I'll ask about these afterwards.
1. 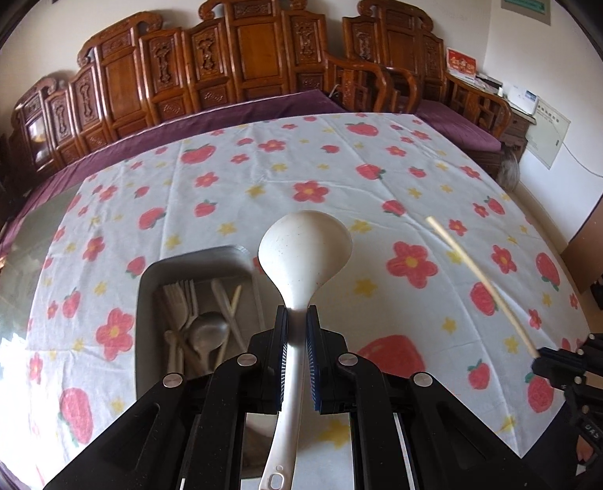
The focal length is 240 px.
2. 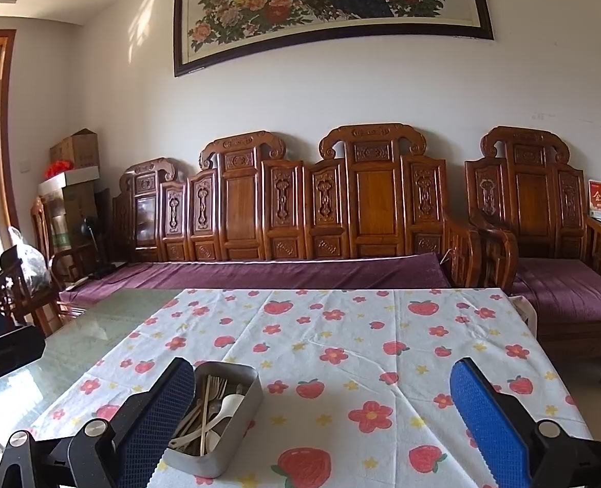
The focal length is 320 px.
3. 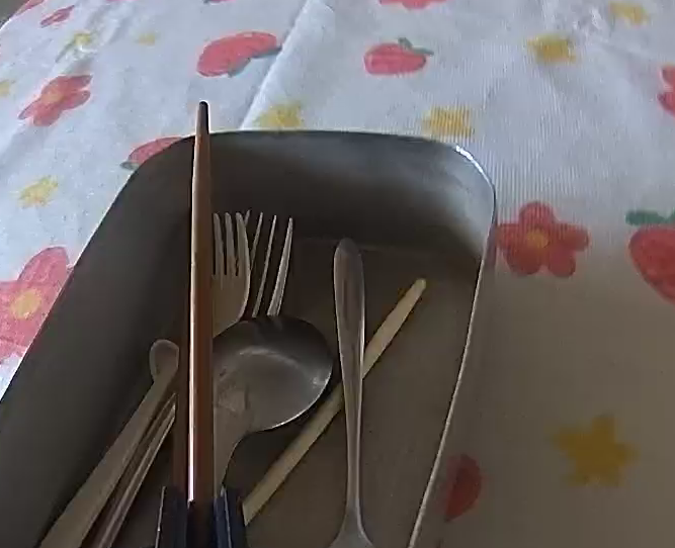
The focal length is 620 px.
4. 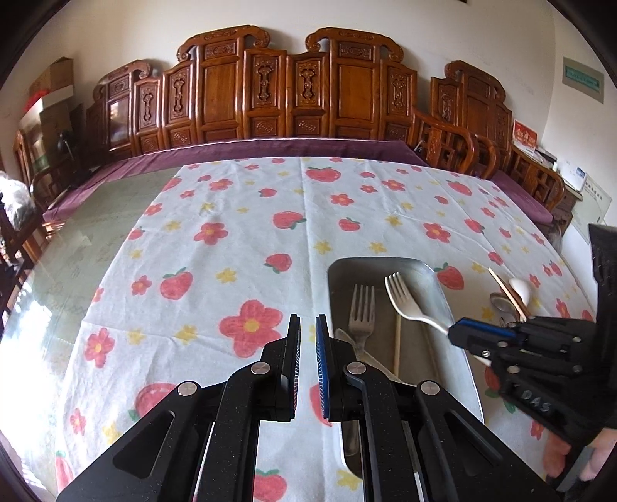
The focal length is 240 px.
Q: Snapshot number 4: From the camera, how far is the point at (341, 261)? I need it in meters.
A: 0.24 m
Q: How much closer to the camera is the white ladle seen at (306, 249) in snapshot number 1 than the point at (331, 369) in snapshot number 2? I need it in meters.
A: 0.45 m
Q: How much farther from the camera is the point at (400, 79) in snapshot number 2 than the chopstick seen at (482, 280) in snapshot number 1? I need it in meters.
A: 1.13 m
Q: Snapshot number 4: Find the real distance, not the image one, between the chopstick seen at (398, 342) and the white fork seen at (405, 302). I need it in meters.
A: 0.06 m
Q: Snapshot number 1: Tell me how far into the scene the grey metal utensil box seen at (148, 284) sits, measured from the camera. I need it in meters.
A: 0.21 m
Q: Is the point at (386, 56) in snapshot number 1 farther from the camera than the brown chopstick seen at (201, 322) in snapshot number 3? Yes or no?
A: yes
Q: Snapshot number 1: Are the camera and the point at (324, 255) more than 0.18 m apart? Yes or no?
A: no
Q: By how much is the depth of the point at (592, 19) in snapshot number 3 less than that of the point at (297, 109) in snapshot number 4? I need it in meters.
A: 0.75 m
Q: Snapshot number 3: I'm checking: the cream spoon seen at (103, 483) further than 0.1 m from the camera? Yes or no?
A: yes
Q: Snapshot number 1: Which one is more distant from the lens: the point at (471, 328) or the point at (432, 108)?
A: the point at (432, 108)
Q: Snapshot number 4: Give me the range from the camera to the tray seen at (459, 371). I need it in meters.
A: 0.16 m
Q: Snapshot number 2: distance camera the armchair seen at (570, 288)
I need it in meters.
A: 0.86 m
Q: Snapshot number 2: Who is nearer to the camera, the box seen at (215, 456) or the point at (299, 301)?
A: the box seen at (215, 456)
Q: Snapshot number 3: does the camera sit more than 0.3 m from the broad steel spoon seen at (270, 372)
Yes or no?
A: no
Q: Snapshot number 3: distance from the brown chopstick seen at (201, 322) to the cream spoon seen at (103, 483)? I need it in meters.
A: 0.08 m
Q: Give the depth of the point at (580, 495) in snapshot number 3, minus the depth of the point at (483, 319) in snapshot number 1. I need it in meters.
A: -0.06 m
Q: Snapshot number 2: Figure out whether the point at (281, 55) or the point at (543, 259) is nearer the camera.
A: the point at (543, 259)
